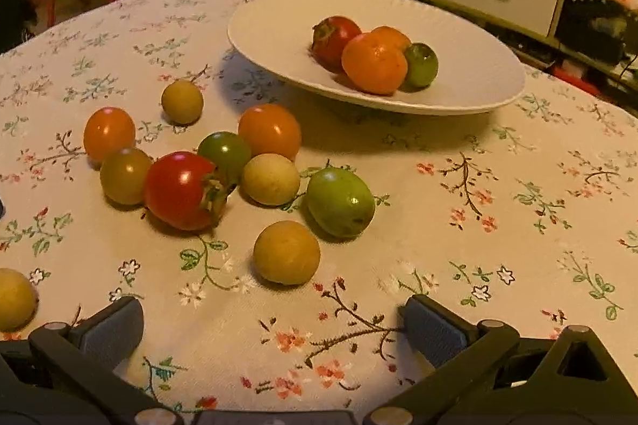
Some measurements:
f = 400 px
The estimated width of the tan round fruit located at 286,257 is 2.5 cm.
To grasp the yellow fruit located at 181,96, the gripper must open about 2.5 cm.
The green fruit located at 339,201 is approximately 3.3 cm in width.
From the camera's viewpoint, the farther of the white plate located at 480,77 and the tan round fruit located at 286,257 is the white plate.
